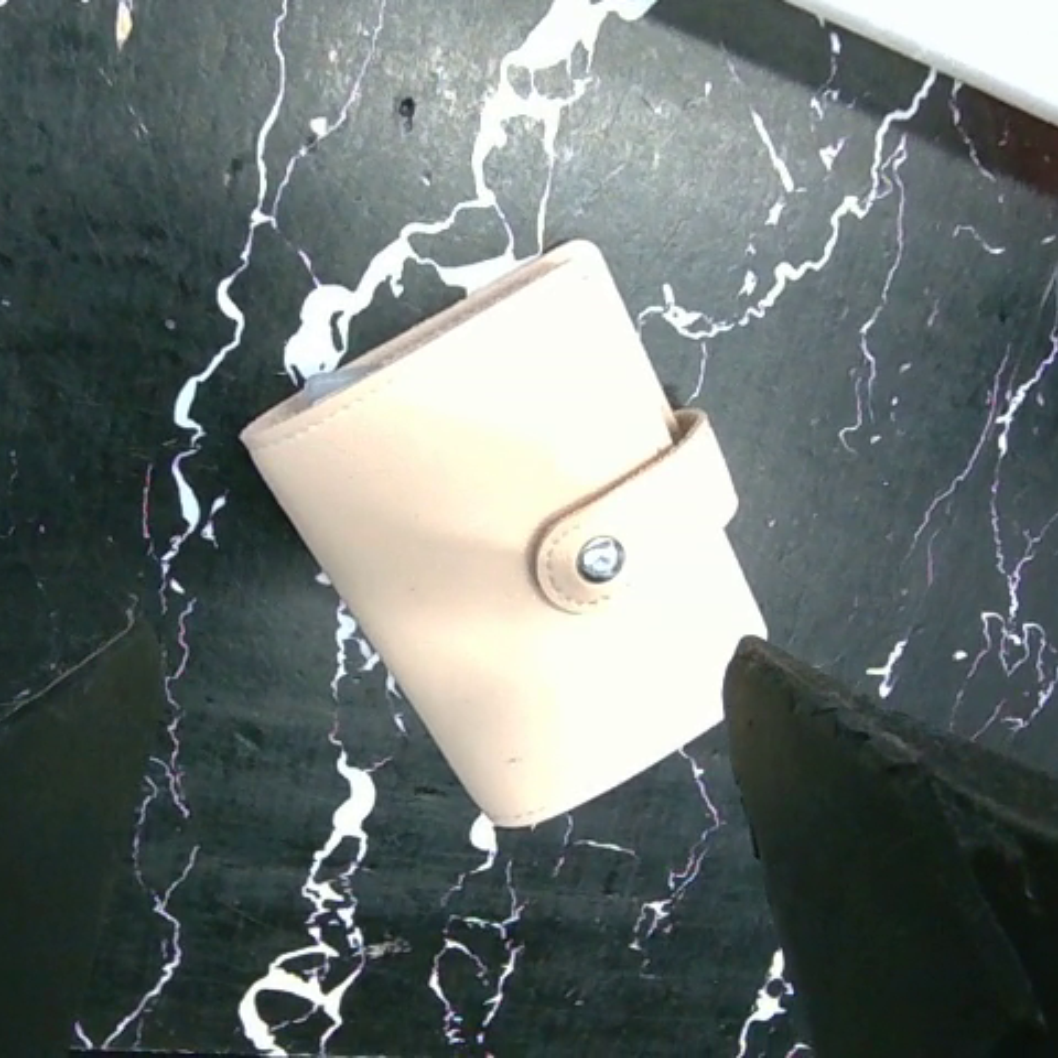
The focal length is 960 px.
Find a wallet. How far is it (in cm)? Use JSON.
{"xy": [505, 538], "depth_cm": 18.3}
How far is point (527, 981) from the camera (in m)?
0.252
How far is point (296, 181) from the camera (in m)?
0.177
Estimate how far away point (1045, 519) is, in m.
0.229
